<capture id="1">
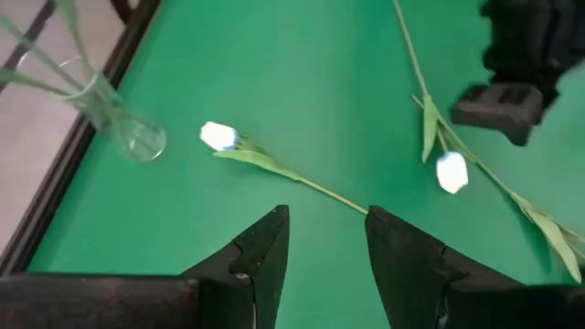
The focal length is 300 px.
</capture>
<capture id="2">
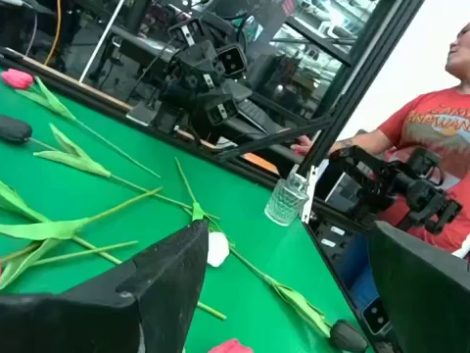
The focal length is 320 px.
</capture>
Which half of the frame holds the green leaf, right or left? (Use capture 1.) right
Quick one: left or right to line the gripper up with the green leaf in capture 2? left
